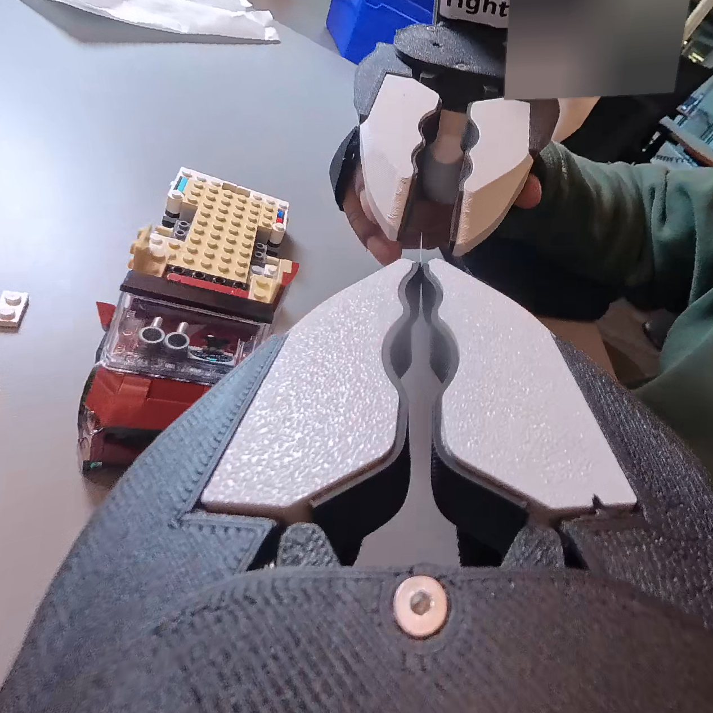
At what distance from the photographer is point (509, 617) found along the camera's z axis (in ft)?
0.168

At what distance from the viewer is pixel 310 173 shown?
36.7cm

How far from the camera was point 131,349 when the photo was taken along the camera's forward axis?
0.167 m

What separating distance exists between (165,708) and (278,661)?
0.034 ft

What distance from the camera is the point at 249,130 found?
14.69 inches

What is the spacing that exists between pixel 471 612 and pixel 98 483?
16.3 centimetres

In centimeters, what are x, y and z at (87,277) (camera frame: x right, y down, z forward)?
(-12.2, -3.9, 22.9)

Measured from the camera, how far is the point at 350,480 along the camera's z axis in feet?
0.233

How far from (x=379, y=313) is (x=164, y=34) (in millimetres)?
474

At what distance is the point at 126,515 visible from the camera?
0.234ft

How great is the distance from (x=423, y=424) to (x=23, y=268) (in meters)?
0.199

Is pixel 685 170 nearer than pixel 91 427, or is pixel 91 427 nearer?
pixel 91 427

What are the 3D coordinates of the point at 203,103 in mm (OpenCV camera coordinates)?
(-123, -211, 372)

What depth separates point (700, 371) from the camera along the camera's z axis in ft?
0.839

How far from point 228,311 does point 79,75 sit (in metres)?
0.288

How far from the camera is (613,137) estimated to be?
106.4cm

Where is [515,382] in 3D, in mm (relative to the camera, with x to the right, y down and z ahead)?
(30, 5, 83)

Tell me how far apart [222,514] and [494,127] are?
0.172 metres

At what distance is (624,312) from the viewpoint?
84.88 inches
